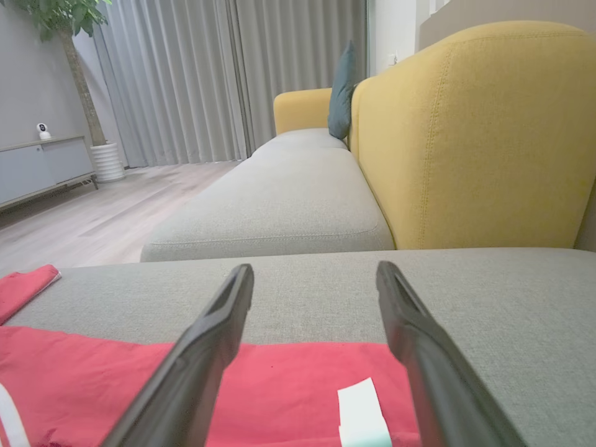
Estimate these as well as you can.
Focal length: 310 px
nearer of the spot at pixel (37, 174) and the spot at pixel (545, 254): The spot at pixel (545, 254)
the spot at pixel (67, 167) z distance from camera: 2.65 metres
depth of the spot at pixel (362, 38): 3.35 metres
